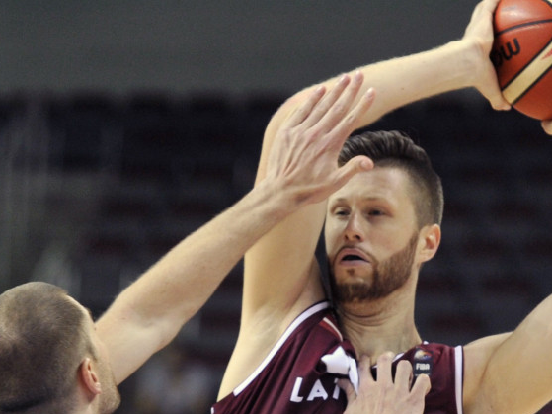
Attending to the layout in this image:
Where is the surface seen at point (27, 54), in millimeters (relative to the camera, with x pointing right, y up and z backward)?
(-2945, 1800, -23247)

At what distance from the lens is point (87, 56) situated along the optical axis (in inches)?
911

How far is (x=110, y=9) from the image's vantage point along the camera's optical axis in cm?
2318

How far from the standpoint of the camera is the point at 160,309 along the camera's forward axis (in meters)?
5.07

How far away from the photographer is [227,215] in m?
4.95

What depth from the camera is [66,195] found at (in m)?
19.8

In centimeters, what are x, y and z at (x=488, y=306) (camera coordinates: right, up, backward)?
(182, -85, -1679)

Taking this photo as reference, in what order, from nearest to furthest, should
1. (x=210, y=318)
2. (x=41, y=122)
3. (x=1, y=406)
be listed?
1. (x=1, y=406)
2. (x=210, y=318)
3. (x=41, y=122)

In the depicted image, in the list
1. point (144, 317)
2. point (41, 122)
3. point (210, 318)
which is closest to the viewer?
point (144, 317)

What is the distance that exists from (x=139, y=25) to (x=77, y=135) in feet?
10.7

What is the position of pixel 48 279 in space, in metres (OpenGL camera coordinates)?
(-1.85, -0.59, -15.99)

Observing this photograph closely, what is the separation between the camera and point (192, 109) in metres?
21.0

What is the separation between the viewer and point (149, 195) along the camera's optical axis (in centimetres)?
1918

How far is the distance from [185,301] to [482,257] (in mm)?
12906

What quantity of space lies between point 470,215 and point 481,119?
220 cm

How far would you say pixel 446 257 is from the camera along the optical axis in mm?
17884

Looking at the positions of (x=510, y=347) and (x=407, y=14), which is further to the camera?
(x=407, y=14)

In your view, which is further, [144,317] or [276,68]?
[276,68]

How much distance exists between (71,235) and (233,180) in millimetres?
1681

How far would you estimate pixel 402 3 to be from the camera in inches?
909

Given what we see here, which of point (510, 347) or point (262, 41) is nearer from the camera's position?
point (510, 347)

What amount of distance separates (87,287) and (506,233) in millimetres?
4061

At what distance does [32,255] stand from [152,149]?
252 cm
